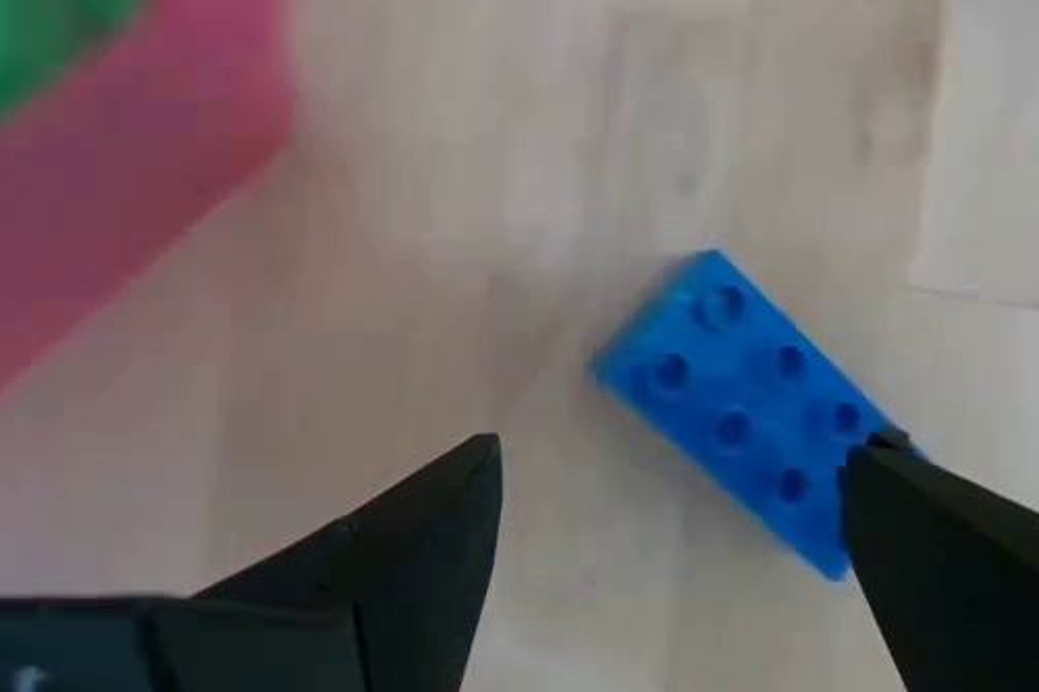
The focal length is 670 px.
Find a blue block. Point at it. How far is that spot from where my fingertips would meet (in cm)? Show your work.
Where the fingertips would meet: pixel (664, 458), depth ≈ 10.9 cm
Blue block: pixel (751, 416), depth ≈ 12.5 cm
Forward = object depth - fingertip depth = 12.5 - 10.9 = 1.6 cm
Right of the fingertips ≈ 1.8 cm
Down from the fingertips ≈ -0.5 cm
Straight-line distance = √(forward² + right² + down²) = √(1.6² + 1.8² + (-0.5)²) = 2.5 cm
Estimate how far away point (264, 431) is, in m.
0.126
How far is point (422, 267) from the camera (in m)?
0.132
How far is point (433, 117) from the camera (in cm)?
13.2
